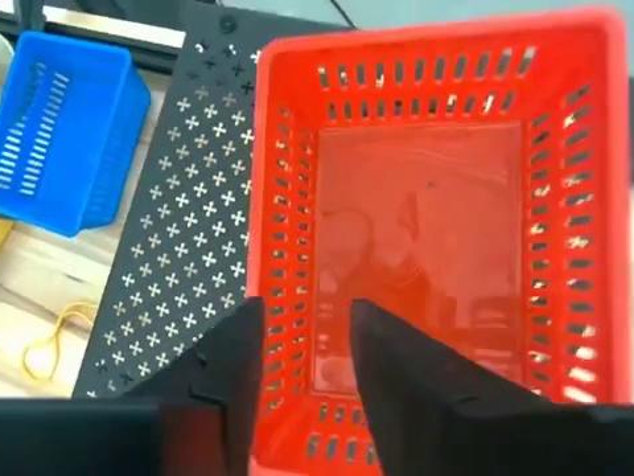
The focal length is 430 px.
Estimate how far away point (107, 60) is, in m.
0.342
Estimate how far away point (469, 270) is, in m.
0.170
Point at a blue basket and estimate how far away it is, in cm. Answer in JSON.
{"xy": [75, 97], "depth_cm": 40.2}
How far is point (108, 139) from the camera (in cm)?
33.5
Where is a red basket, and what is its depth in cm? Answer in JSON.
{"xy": [440, 200], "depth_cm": 17.4}
